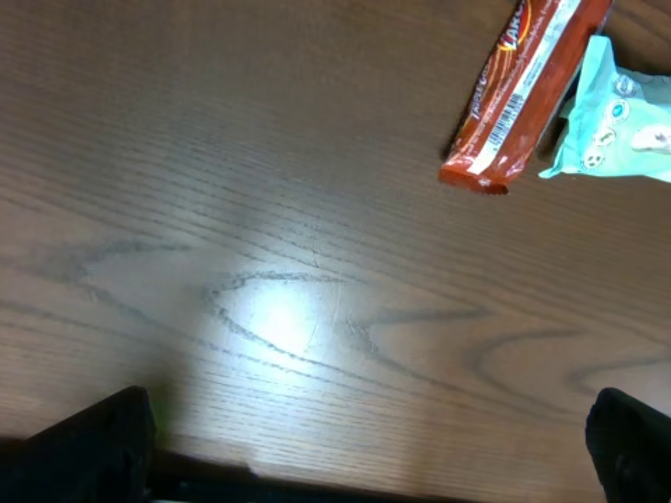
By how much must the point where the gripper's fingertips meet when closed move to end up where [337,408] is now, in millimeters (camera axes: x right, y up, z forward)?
(-4, -94, 275)

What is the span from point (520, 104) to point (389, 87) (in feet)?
0.26

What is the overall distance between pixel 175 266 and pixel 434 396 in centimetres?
22.5

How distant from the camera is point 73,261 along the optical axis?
12.27 inches

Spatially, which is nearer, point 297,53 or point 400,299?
point 297,53

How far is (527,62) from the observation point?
25.1 centimetres

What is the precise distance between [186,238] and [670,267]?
359mm

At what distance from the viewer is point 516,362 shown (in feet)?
1.18

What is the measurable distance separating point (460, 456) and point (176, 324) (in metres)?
0.27

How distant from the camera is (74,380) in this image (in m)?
0.35

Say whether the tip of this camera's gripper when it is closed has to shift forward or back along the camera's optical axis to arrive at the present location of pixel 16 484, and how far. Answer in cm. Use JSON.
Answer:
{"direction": "back", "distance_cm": 3.0}

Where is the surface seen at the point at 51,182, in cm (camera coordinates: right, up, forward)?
(-17.4, 4.3, 29.1)

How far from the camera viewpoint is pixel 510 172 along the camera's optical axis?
0.28m

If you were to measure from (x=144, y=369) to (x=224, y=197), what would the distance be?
0.490 ft

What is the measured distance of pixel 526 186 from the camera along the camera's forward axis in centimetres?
30.2

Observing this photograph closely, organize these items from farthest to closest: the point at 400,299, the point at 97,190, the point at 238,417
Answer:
1. the point at 238,417
2. the point at 400,299
3. the point at 97,190

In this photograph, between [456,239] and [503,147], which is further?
[456,239]

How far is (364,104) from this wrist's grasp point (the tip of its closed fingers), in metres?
0.22

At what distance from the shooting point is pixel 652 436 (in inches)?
2.76

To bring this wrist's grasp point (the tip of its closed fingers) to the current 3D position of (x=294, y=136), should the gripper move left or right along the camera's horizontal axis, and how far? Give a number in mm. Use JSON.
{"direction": "left", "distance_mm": 31}

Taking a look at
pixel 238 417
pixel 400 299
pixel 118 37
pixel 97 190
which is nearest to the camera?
pixel 118 37

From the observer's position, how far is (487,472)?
1.336ft

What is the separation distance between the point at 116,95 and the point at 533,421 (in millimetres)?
401

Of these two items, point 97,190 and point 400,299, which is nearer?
point 97,190

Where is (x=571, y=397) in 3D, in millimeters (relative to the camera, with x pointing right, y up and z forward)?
(205, -127, 377)

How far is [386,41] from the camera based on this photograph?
0.868 ft

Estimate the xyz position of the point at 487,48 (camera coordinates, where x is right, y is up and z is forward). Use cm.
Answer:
(9.2, 12.3, 26.7)
